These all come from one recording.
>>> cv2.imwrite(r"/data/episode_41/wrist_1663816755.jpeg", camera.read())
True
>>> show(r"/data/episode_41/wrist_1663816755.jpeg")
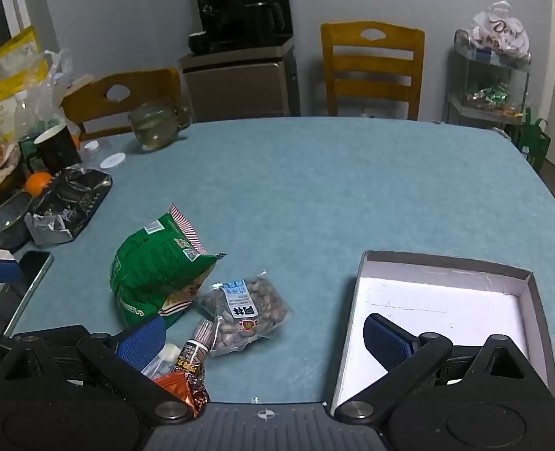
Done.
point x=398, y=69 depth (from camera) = 44 in.
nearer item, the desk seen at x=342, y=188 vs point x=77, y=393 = Point x=77, y=393.
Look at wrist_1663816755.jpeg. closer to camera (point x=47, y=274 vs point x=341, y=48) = Point x=47, y=274.
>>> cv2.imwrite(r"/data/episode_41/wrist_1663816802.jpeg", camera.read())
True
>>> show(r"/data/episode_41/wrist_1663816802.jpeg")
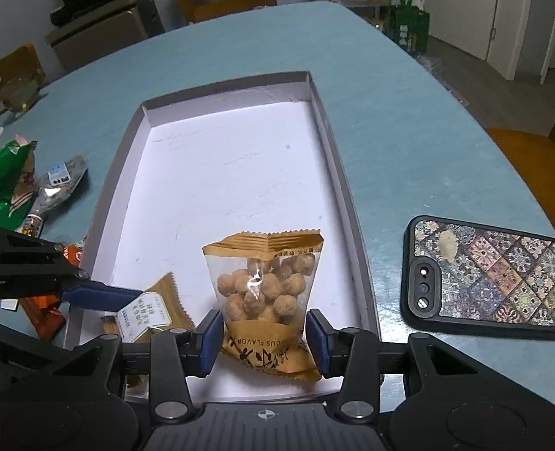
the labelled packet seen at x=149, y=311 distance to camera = 7 in.
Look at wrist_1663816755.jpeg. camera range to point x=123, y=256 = 11 in.
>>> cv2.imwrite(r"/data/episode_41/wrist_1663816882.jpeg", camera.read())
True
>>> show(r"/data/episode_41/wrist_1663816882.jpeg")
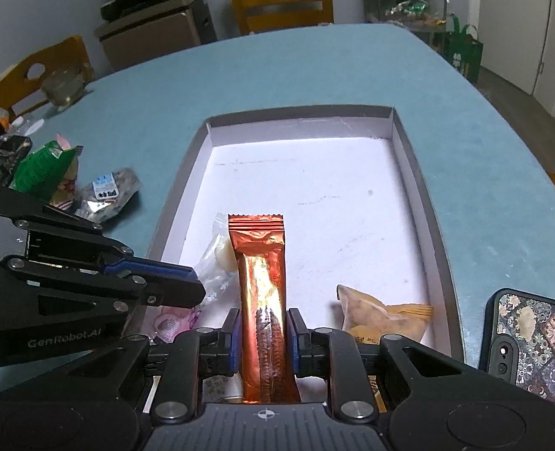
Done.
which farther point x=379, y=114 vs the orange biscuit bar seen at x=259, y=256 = Point x=379, y=114.
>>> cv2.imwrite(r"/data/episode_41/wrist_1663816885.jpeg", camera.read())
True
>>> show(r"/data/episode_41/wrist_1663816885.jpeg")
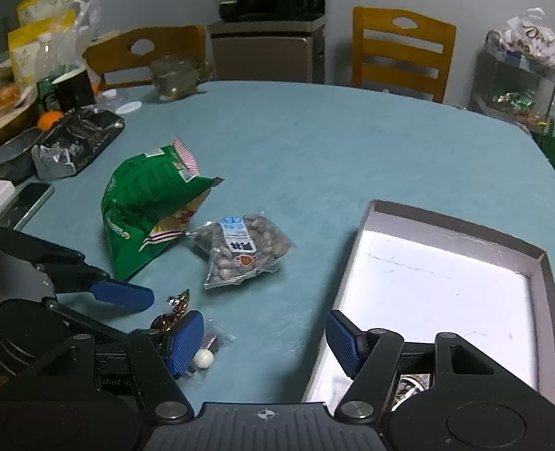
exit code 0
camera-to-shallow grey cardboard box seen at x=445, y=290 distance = 9 in.
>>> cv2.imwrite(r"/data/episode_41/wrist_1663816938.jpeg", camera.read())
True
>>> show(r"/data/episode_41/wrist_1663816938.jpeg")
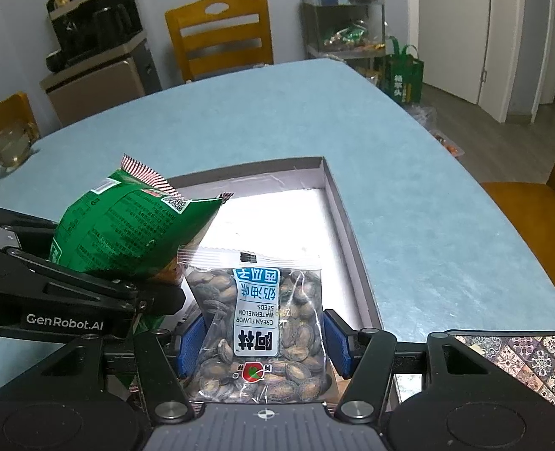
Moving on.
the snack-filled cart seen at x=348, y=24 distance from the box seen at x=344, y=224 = 55 in.
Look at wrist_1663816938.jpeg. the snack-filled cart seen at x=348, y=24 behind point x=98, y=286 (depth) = 44 in.
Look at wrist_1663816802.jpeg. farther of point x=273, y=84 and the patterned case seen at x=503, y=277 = Point x=273, y=84.
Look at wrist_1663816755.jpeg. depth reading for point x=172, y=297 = 11 in.
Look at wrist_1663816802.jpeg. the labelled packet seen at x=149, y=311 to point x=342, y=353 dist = 5 in.
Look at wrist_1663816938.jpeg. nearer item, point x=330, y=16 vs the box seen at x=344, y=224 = The box seen at x=344, y=224.
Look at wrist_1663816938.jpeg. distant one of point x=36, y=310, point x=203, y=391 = Point x=203, y=391.
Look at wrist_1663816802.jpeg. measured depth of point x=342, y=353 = 4 in.
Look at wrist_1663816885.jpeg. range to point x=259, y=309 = 9 in.
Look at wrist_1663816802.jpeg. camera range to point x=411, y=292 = 7 in.
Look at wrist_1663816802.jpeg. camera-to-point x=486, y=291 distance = 7 in.
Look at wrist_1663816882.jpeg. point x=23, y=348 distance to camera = 3 in.
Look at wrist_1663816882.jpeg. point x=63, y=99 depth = 21 in.
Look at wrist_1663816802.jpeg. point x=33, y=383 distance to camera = 2 in.
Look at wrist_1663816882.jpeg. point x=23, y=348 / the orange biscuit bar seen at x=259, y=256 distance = 5 in.
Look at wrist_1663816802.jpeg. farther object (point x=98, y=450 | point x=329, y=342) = Point x=329, y=342.
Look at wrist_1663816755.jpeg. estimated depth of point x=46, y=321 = 12 in.
